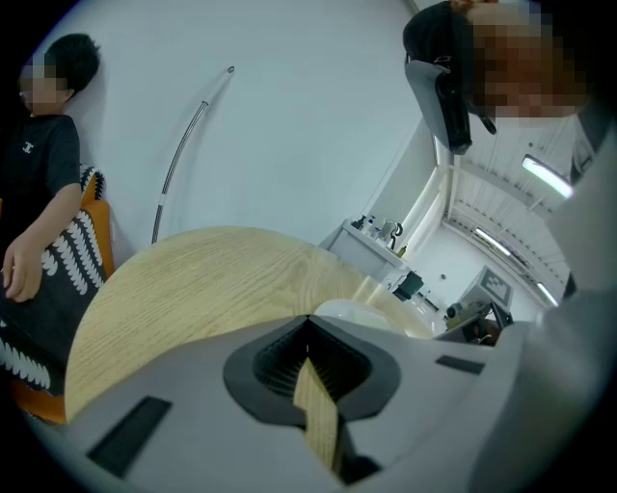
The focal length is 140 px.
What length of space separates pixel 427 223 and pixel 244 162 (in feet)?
12.524

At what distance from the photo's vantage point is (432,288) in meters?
3.759

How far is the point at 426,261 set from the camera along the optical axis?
3.893 m

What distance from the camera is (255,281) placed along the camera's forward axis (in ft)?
0.618

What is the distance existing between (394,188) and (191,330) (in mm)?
1769

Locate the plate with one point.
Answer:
(352, 311)

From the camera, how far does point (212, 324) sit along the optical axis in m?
0.106

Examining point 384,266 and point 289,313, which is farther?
point 384,266

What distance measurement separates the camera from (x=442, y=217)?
3371 millimetres

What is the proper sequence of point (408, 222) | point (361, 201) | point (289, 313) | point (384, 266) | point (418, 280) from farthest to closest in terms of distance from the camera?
point (408, 222)
point (418, 280)
point (361, 201)
point (384, 266)
point (289, 313)

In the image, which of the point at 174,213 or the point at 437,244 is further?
the point at 437,244

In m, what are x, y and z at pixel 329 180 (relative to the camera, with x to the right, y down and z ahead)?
(0.111, -0.367, 0.755)

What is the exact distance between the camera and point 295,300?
195 mm

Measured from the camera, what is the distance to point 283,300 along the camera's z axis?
7.24 inches

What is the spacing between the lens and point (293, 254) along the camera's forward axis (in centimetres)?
32.4

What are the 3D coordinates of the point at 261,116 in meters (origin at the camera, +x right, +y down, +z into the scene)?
(-0.177, -0.494, 0.424)

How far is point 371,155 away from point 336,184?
0.332m

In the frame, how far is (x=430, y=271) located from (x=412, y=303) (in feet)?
5.175
